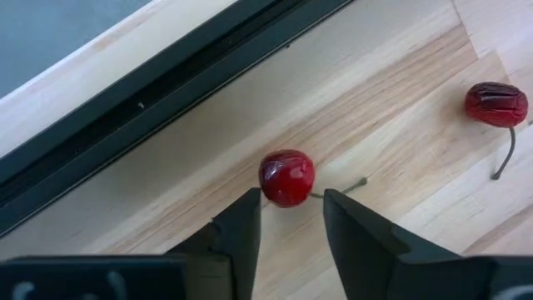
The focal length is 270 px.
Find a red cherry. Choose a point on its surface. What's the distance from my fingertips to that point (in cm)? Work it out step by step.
Where the fingertips would meet: pixel (293, 200), depth ≈ 11.0 cm
Red cherry: pixel (286, 169), depth ≈ 10.4 cm
Forward = object depth − fingertip depth = 10.4 − 11.0 = -0.6 cm
Right of the fingertips ≈ -0.3 cm
Down from the fingertips ≈ -1.3 cm
Straight-line distance = √(forward² + right² + down²) = √((-0.6)² + (-0.3)² + (-1.3)²) = 1.5 cm
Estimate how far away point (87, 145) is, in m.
0.095
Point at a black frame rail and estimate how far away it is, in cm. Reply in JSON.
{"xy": [45, 167], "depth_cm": 9.4}
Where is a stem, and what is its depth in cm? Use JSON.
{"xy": [495, 177], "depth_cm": 13.5}
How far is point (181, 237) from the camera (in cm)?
12.1
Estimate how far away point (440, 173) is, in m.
0.131
